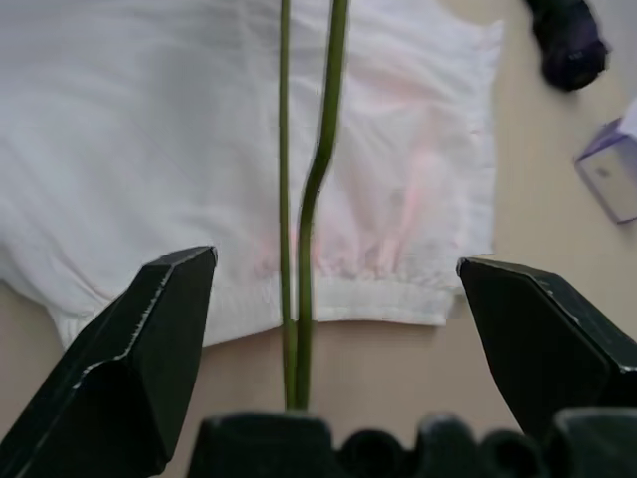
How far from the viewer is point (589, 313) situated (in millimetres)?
65

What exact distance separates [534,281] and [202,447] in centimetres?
6.1

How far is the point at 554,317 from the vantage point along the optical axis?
0.216ft

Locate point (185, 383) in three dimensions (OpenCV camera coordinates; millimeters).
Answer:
(-25, 27, 74)

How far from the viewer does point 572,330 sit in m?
0.063

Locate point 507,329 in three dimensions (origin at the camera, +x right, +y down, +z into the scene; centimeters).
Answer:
(3.8, 1.8, 7.9)

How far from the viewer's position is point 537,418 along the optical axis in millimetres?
70

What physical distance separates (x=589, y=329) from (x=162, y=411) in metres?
0.069

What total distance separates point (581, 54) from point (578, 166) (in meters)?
0.128

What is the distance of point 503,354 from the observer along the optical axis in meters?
0.081

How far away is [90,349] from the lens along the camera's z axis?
5.6 centimetres

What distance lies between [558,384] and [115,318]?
7.3 centimetres

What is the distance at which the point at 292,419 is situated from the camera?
0.052 metres

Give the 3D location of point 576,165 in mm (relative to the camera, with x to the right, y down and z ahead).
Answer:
(307, -87, 470)

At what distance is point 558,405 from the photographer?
0.066m

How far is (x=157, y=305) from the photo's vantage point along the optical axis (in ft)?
0.210
